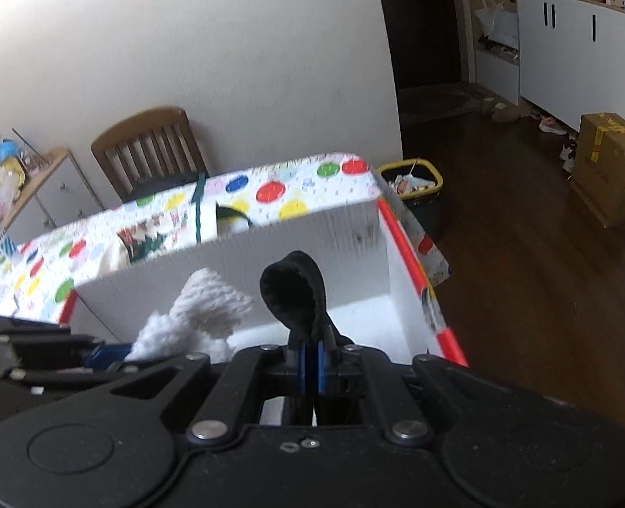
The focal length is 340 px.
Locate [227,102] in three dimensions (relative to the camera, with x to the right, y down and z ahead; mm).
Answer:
(-298, -530, 1082)

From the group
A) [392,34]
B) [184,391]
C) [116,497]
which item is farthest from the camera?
[392,34]

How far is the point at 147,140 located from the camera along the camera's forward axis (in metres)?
1.117

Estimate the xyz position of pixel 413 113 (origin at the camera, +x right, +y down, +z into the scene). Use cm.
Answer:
(71.8, -99.8, 220.7)

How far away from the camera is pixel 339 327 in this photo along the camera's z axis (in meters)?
0.290

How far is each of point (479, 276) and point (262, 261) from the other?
1118 mm

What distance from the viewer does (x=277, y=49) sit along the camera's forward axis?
3.211 feet

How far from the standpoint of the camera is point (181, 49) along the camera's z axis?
92.6cm

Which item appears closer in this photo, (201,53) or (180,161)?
(201,53)

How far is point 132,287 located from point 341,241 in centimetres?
17.8

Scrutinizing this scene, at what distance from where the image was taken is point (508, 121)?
196.3cm

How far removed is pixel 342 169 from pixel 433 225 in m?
0.909

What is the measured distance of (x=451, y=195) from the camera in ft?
4.986

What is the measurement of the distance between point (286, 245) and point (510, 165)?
5.977ft

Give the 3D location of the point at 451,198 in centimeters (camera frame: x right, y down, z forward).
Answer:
(66.0, -26.3, 150.8)

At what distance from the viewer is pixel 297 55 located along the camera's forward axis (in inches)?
39.33

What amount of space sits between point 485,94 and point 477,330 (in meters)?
2.127

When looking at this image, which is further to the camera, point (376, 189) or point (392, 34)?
point (392, 34)

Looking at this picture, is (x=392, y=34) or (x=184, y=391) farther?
(x=392, y=34)

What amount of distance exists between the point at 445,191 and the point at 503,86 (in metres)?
1.320

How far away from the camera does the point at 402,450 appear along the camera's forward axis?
0.051 m

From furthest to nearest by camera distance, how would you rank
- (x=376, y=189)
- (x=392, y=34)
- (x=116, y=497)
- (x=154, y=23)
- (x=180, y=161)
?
(x=392, y=34) > (x=180, y=161) > (x=154, y=23) > (x=376, y=189) > (x=116, y=497)

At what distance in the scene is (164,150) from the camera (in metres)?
1.138
